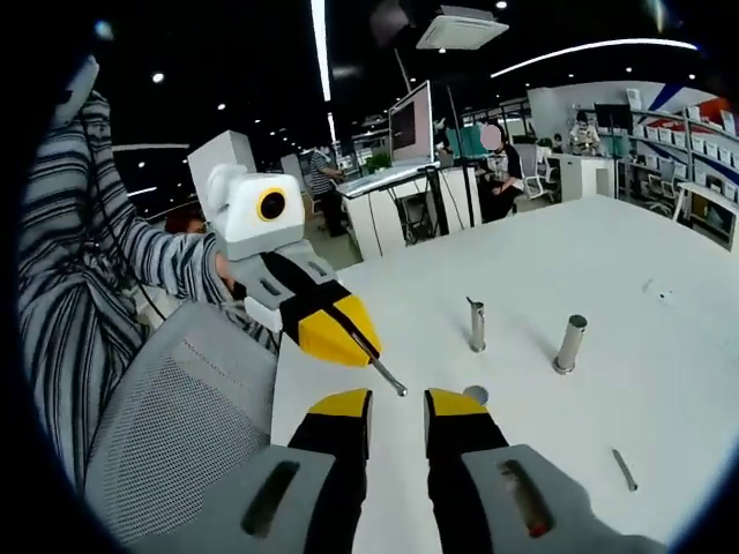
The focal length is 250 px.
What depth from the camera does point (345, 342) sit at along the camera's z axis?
140 millimetres

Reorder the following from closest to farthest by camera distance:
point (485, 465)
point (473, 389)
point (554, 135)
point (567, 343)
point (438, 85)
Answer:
point (485, 465) → point (473, 389) → point (567, 343) → point (438, 85) → point (554, 135)

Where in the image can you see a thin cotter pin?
[386,376]

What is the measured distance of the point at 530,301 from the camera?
1.001 ft

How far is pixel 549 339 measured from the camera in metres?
0.24

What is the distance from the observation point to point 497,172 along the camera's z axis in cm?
204.1

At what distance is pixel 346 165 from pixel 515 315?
4590mm

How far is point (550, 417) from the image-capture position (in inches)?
6.29

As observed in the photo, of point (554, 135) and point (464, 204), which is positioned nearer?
point (464, 204)

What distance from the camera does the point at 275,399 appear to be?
261 mm

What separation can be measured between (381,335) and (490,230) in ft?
1.35

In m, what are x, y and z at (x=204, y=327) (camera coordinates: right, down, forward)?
(-0.242, 0.060, 0.260)

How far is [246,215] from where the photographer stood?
15.7cm

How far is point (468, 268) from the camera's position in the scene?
43.3 cm

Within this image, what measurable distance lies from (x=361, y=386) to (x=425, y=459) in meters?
0.12

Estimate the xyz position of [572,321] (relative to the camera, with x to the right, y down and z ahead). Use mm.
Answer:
(172, 36, 174)

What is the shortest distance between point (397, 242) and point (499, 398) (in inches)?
80.50

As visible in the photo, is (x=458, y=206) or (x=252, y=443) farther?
(x=458, y=206)
